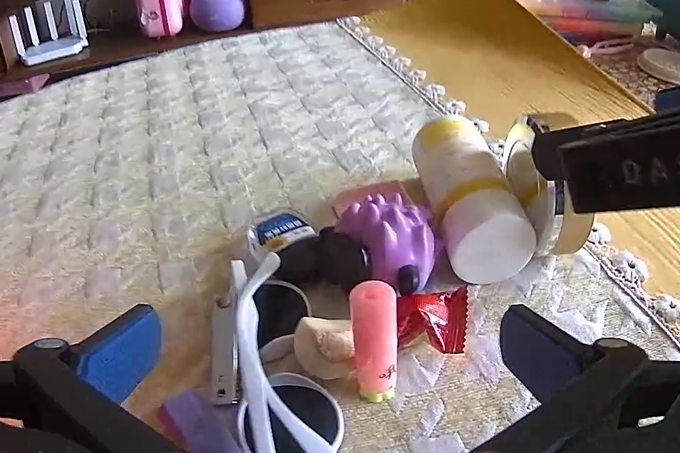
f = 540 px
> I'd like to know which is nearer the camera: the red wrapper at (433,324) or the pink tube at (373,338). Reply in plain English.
For the red wrapper at (433,324) versus the pink tube at (373,338), closer to the camera is the pink tube.
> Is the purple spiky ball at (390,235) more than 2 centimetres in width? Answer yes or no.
yes
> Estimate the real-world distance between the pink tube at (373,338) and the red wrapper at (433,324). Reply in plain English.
The actual distance between the pink tube at (373,338) and the red wrapper at (433,324) is close to 4 centimetres.
